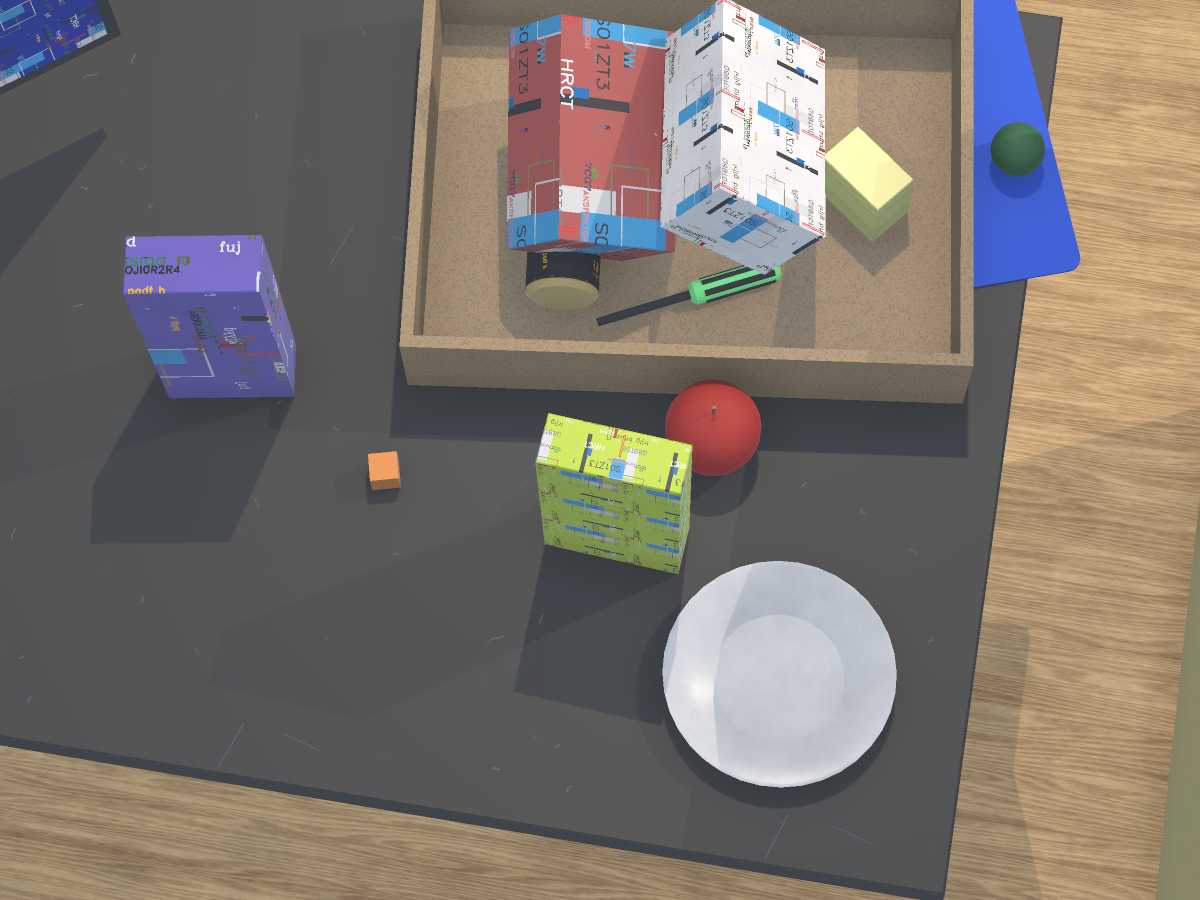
> What distance separates the box @ (586, 138) from the camera?
It's roughly 2.03m from the lens.
> Find the depth of the ball @ (1017, 149).
2.11m or so.
> Measure how far point (854, 206) and point (14, 40) are from each other.
0.61m
> Would you say point (14, 40) sits under 0.83m away from the camera? Answer yes or no.
no
